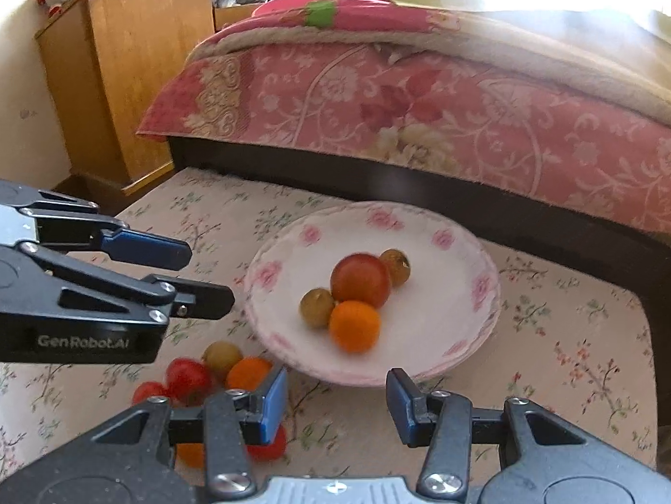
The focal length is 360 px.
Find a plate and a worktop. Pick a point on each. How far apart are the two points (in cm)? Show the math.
Plate: at (483, 290), depth ≈ 24.0 cm
Worktop: at (575, 343), depth ≈ 22.6 cm
Offset in the image plane ≈ 8.6 cm
Depth offset = 24.0 - 22.6 = 1.4 cm
Straight-line distance = √(offset in the image plane² + depth offset²) = √(8.6² + 1.4²) = 8.7 cm
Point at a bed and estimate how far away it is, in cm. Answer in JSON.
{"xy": [478, 115], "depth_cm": 26.8}
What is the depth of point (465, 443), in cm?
6.9
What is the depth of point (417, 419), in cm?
9.7
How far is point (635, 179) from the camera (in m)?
0.21
